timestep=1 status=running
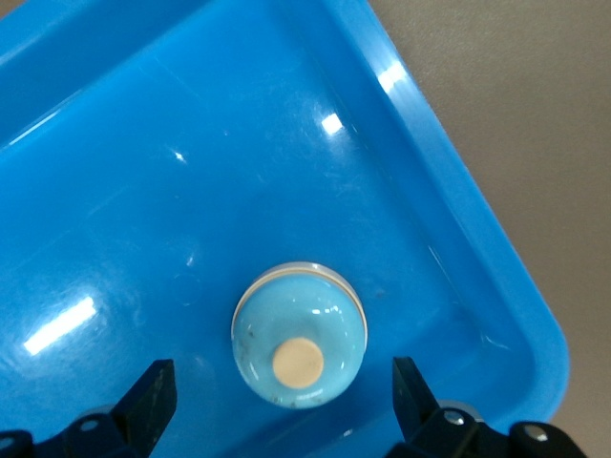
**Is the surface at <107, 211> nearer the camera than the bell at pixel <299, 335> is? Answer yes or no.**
No.

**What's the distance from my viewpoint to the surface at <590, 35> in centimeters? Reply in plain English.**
Somewhere near 17 cm.

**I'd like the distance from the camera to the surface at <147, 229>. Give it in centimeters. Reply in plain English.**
Looks like 18 cm.

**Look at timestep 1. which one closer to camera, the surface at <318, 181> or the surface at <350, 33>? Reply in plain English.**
The nearer one is the surface at <350, 33>.

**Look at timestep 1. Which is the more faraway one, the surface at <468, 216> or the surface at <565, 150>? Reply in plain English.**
The surface at <565, 150>, by depth.

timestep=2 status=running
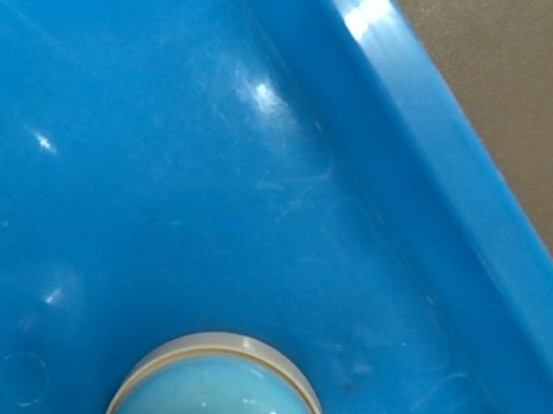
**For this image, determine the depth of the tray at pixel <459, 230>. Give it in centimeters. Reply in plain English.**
Estimated at 13 cm.

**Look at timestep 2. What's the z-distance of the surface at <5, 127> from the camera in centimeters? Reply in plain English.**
I'd estimate 15 cm.

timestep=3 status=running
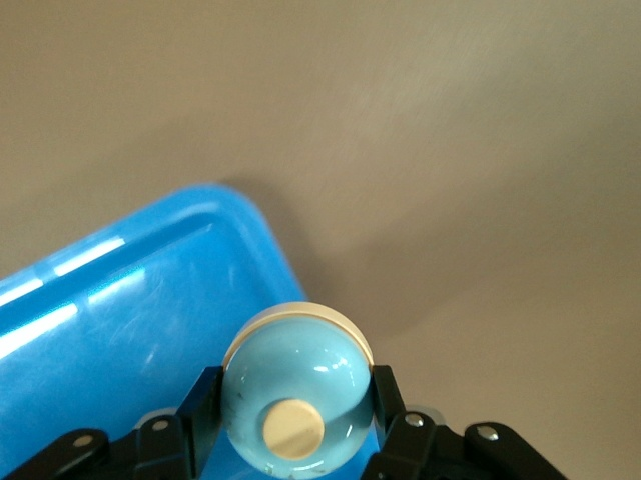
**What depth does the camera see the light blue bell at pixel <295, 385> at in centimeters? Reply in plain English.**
The depth is 12 cm.

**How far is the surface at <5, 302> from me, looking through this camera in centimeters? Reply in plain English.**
It's roughly 21 cm from the lens.

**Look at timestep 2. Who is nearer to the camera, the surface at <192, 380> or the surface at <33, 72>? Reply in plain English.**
The surface at <192, 380> is nearer.

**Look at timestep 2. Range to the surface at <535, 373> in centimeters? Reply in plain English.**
About 14 cm.

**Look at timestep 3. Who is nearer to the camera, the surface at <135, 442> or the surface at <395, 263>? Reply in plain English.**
That would be the surface at <135, 442>.

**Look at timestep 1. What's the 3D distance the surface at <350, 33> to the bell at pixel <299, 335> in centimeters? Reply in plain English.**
That's roughly 12 cm.

